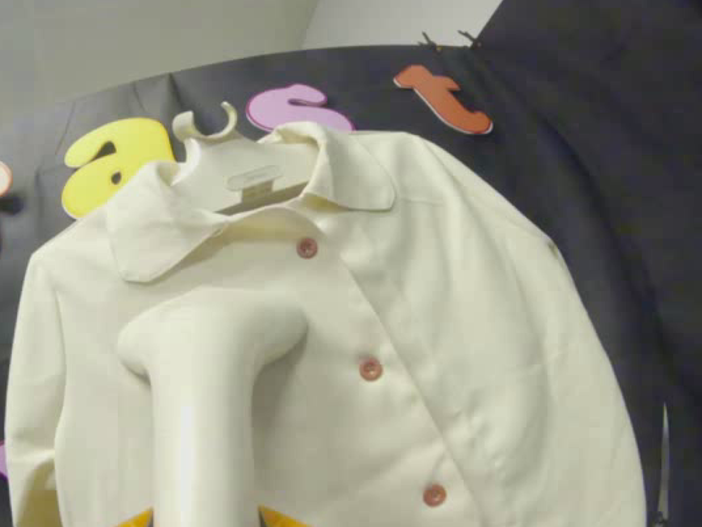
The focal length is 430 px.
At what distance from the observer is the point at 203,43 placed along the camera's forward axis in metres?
2.03

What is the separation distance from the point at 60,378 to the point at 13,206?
0.60m

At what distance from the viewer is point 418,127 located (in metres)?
0.90

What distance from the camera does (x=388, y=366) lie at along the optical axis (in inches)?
10.27

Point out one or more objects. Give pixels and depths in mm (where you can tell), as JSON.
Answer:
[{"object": "cream garment steamer", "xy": [202, 456]}, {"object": "cream button-up shirt", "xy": [451, 365], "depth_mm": 277}, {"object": "pale hanger", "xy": [220, 144]}]

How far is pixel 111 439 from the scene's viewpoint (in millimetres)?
199

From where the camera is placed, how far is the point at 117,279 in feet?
0.85

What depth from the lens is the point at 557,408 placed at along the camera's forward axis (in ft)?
0.91

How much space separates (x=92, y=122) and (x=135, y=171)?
214 mm

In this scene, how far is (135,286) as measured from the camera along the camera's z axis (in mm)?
259

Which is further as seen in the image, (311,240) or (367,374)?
(311,240)

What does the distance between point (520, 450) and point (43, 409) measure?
0.32 metres

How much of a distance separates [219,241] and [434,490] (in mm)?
232

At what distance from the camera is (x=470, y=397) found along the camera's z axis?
26.7 centimetres

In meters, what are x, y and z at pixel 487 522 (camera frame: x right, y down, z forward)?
(0.103, 0.174, 0.216)

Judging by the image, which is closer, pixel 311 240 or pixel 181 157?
pixel 311 240

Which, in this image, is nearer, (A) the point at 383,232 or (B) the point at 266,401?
(B) the point at 266,401

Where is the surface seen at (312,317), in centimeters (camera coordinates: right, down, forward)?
(-2.4, 3.9, 26.9)
